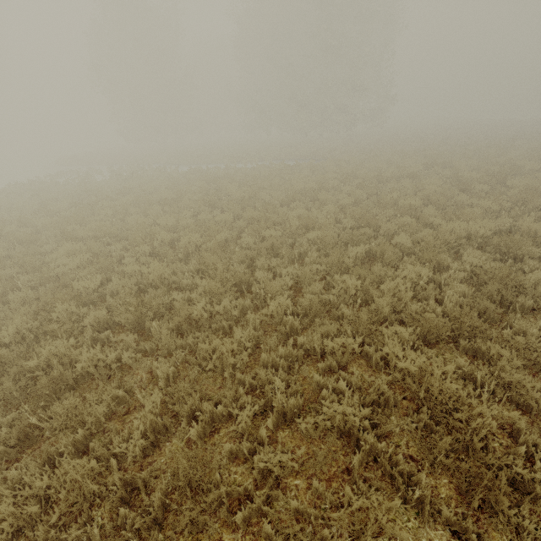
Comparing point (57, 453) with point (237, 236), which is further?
point (237, 236)

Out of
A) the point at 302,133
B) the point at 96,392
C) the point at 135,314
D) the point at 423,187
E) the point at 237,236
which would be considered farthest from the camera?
the point at 302,133

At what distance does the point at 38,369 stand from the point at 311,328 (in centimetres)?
445

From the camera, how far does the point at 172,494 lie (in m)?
2.94

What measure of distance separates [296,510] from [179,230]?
8469mm

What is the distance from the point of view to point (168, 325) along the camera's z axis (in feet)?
16.1

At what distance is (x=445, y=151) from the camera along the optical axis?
19.6 metres

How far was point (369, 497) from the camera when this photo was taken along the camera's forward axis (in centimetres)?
263

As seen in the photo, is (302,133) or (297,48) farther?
(302,133)

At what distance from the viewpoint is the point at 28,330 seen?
201 inches

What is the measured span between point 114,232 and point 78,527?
27.1 ft

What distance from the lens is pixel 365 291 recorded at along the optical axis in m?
5.62

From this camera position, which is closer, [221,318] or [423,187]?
[221,318]

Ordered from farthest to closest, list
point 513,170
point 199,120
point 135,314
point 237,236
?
point 199,120 → point 513,170 → point 237,236 → point 135,314

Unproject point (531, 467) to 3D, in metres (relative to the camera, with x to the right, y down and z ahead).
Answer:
(2.70, 2.04, 2.80)

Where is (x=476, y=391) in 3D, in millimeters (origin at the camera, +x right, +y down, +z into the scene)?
(2604, 1534, 3422)

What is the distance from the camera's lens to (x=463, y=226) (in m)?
7.14

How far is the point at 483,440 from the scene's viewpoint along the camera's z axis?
3189 millimetres

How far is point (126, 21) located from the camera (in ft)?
100

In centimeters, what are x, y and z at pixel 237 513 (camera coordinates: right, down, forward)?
(-34, 248, 276)

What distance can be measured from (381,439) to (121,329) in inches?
194
